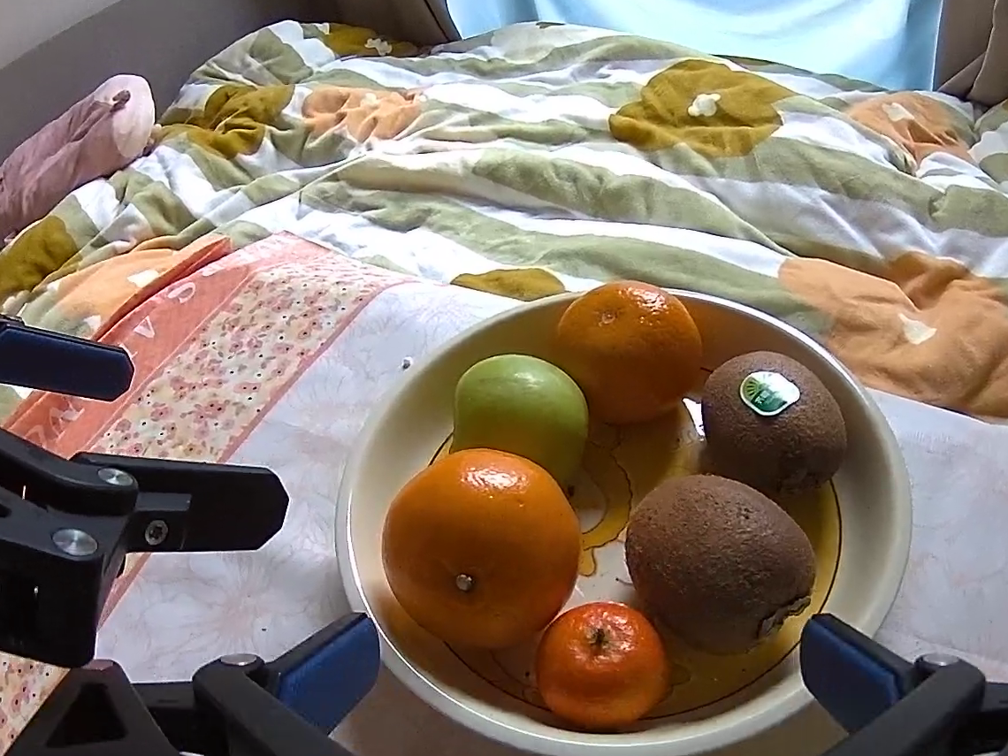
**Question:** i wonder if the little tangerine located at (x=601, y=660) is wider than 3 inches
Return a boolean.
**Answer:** false

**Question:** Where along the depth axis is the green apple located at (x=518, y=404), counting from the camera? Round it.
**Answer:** 9 inches

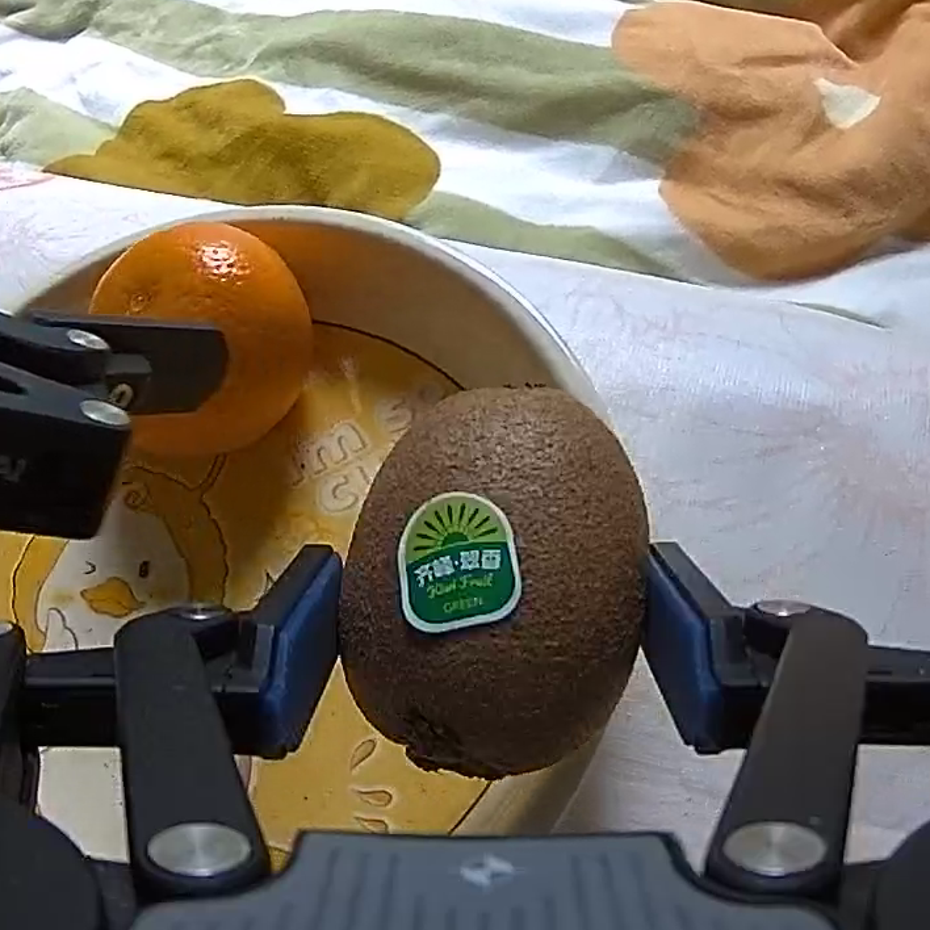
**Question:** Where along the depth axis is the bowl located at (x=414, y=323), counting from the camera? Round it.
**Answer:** 10 inches

